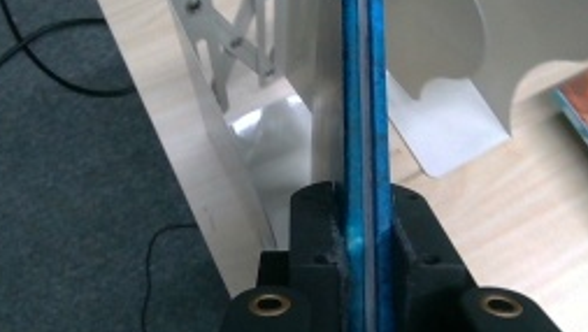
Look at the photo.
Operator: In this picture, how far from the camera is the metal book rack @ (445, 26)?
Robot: 0.324 meters
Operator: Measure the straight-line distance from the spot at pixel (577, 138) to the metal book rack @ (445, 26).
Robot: 0.196 meters
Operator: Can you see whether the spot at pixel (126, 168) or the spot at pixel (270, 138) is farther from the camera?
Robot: The spot at pixel (126, 168)
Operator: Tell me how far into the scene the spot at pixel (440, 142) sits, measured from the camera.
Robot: 0.422 meters
